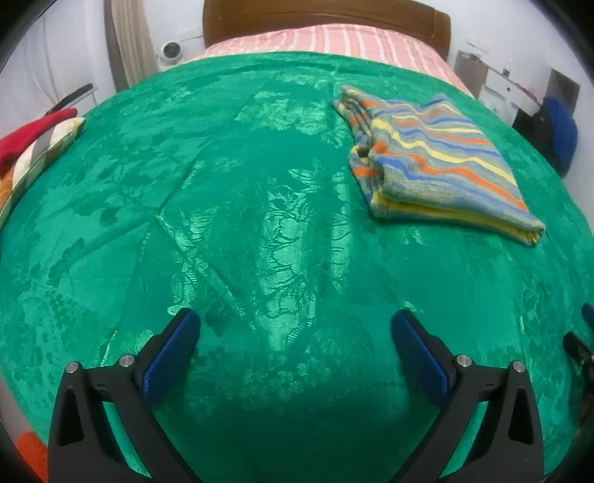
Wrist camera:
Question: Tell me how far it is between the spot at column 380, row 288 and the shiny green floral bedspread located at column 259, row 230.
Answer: 7.7 centimeters

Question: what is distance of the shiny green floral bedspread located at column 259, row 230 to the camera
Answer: 13.5 centimeters

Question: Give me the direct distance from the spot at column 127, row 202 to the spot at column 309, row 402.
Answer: 19.1 centimeters

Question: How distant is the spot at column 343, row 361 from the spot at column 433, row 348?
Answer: 4.1 centimeters

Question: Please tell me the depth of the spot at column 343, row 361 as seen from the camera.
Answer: 9.2 centimeters

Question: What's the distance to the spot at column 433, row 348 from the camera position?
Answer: 6.9 centimeters

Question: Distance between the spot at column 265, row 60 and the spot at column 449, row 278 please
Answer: 73.7 centimeters

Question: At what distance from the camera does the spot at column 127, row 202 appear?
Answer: 14.9 centimeters

